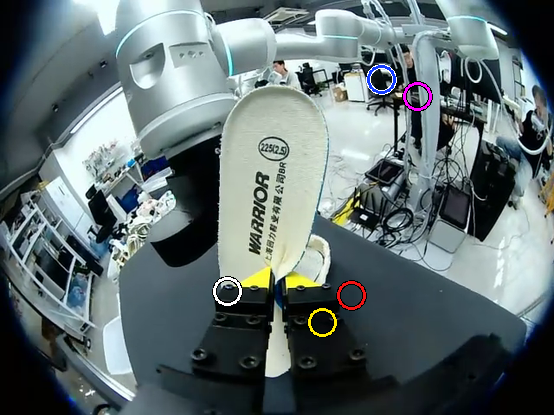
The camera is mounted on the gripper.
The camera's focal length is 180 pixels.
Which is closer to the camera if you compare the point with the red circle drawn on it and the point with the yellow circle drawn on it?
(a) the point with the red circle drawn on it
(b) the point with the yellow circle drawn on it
b
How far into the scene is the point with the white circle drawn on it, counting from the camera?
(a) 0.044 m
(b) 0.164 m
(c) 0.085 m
c
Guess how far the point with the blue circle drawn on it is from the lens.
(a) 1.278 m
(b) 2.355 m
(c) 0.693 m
b
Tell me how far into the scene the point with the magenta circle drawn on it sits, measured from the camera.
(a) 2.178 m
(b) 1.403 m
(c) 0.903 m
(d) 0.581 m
c
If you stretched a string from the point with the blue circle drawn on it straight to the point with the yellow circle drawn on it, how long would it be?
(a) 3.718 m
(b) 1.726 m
a
